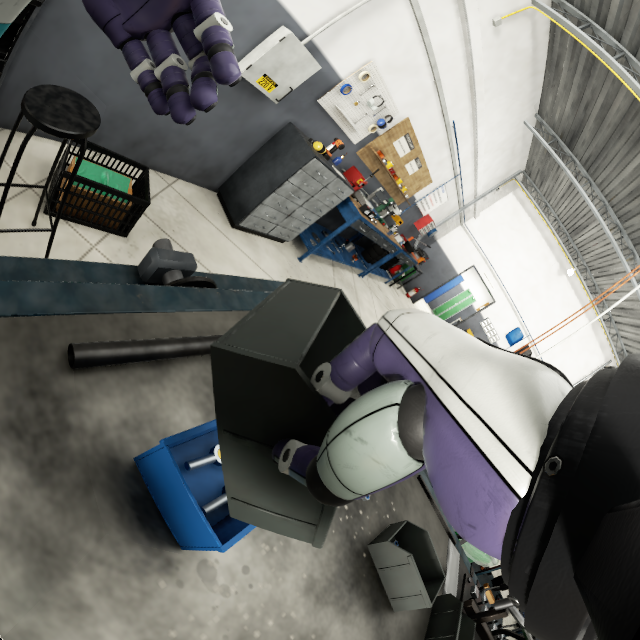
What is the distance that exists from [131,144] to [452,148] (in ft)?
13.63

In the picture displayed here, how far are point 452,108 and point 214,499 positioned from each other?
429.5 centimetres

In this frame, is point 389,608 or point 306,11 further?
point 306,11

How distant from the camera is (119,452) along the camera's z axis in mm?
270

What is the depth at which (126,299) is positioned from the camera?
0.38m

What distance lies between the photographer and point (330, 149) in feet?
8.73

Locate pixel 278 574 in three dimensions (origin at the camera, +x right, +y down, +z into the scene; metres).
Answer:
(-0.056, 0.340, 0.325)

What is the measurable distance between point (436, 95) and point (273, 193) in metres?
2.23

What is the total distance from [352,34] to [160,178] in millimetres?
1907

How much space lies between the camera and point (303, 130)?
8.451 ft

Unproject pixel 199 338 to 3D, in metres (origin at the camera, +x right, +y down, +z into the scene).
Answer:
(-0.171, 0.026, 0.428)

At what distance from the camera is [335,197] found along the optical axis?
3.01 metres

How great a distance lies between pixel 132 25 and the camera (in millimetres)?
111

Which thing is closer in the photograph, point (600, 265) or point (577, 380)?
point (600, 265)

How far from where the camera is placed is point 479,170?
4975 millimetres

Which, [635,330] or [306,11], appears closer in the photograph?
[306,11]

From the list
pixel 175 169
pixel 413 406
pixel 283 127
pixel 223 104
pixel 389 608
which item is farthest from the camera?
pixel 283 127

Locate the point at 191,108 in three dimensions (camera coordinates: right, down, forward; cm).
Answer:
(-6.8, -11.3, 13.3)

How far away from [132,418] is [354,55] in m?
2.81

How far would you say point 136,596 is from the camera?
184 mm

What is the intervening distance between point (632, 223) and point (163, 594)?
5803 millimetres

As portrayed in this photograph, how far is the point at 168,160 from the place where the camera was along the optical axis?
6.999 ft

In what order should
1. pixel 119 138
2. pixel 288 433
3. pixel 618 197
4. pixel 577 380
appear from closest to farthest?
pixel 288 433 < pixel 119 138 < pixel 618 197 < pixel 577 380
